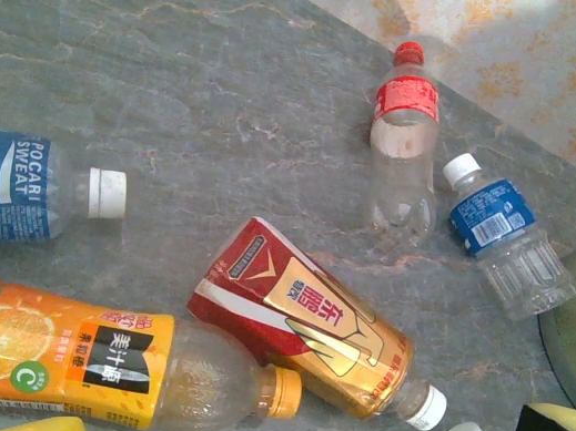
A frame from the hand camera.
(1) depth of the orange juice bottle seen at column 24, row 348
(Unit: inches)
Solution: Approx. 7.9 inches.
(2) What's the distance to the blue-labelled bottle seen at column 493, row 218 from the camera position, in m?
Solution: Approx. 0.380 metres.
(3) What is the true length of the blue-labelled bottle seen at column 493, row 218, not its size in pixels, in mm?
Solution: Approx. 158 millimetres.
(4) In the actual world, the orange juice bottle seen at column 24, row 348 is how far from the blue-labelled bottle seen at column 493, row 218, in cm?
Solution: Approx. 35.8 centimetres.
